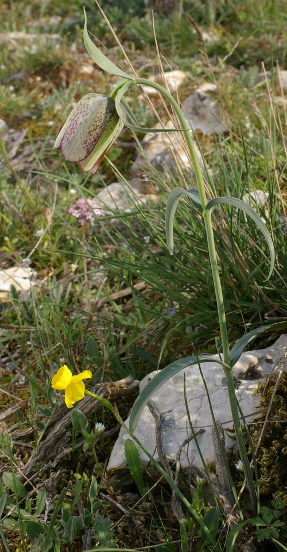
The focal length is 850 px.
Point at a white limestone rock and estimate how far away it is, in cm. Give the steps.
Location: (162, 152)
Endpoints: (135, 160), (197, 145)
Size in the image = sqrt((197 - 135)^2 + (160 - 145)^2) = 64 px
Real size: about 5.9 cm
Distance = focal length * real size / size in the image = 850 * 5.9 / 64 = 78.4 cm
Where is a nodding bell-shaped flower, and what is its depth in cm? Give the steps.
Location: (89, 131)
Endpoints: (74, 160), (107, 95)
Size in the image = sqrt((107 - 74)^2 + (160 - 95)^2) = 73 px
Real size: about 3.3 cm
Distance = focal length * real size / size in the image = 850 * 3.3 / 73 = 38.4 cm
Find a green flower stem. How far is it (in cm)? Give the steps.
Location: (216, 283)
Endpoints: (158, 84), (256, 501)
Size in the image = sqrt((256 - 158)^2 + (501 - 84)^2) = 428 px
Real size: about 20.2 cm
Distance = focal length * real size / size in the image = 850 * 20.2 / 428 = 40.1 cm
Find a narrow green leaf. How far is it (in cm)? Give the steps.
Location: (161, 381)
Endpoints: (129, 422), (207, 355)
Size in the image = sqrt((207 - 129)^2 + (422 - 355)^2) = 103 px
Real size: about 4.7 cm
Distance = focal length * real size / size in the image = 850 * 4.7 / 103 = 38.8 cm
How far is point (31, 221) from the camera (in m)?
0.740
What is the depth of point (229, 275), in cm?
53.0
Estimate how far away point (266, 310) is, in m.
0.524
